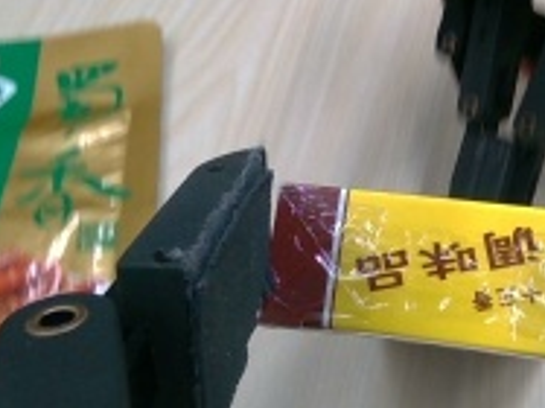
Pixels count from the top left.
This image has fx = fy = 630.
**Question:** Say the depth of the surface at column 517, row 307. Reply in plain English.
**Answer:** The surface at column 517, row 307 sits 80 mm from the camera.

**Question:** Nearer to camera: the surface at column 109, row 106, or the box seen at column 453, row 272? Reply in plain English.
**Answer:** For the surface at column 109, row 106 versus the box seen at column 453, row 272, closer to the camera is the box seen at column 453, row 272.

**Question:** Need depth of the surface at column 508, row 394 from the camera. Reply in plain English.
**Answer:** The surface at column 508, row 394 sits 191 mm from the camera.

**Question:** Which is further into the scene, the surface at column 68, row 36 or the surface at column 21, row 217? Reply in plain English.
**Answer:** When the surface at column 68, row 36 and the surface at column 21, row 217 are compared by camera distance, the farther is the surface at column 68, row 36.

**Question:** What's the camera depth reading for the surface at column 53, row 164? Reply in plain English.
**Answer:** The surface at column 53, row 164 sits 282 mm from the camera.

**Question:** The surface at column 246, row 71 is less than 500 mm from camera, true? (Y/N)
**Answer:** Y

